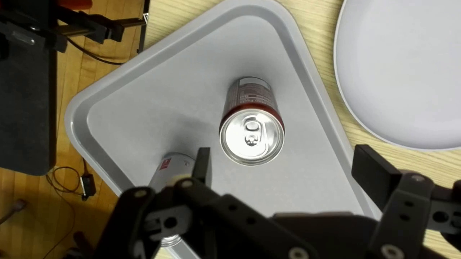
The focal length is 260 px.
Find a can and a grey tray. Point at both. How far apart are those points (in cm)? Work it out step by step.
Can: at (252, 127), depth ≈ 21.6 cm
Grey tray: at (146, 113), depth ≈ 32.9 cm
Gap in the image plane ≈ 12.5 cm
Depth gap = 32.9 - 21.6 = 11.3 cm
Total distance = √(gap in the image plane² + depth gap²) = √(12.5² + 11.3²) = 16.9 cm
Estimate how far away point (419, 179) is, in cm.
11.2
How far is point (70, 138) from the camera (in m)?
0.329
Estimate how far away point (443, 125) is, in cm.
31.4
